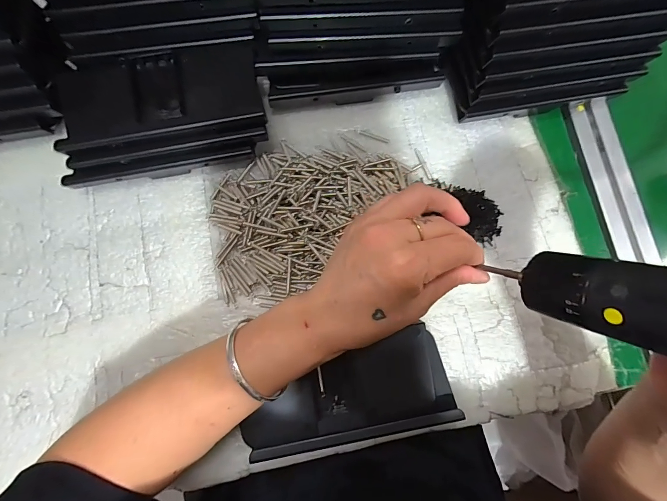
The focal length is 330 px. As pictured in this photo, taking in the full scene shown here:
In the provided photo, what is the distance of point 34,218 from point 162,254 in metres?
0.128

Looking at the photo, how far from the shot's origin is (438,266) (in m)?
0.180

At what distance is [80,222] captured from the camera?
0.310 meters

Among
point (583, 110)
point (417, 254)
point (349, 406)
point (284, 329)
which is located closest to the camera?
point (417, 254)

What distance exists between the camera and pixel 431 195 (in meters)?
0.207

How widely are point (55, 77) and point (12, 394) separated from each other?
0.900 feet

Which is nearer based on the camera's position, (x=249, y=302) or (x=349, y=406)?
(x=349, y=406)

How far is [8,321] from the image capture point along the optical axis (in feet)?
0.951

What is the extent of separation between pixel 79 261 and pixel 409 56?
0.356 metres

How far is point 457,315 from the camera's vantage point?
0.978 feet

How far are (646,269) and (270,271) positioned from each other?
244 mm

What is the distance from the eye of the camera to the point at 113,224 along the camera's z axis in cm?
30.9

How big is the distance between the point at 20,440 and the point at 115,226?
190 mm

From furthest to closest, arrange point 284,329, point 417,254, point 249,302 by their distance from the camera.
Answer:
point 249,302
point 284,329
point 417,254

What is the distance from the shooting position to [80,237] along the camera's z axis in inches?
12.04

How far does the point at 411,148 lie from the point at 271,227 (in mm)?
159

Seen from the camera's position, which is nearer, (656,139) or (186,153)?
(186,153)

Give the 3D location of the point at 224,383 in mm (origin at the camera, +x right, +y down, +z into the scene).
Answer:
(-67, 81, 201)

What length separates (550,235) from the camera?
31.2cm

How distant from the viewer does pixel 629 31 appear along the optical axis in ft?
0.906

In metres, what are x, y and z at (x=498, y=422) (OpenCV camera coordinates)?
(0.376, 0.391, 0.752)

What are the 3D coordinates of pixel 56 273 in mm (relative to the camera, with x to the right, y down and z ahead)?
(-250, 20, 298)

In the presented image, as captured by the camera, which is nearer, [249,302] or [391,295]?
[391,295]
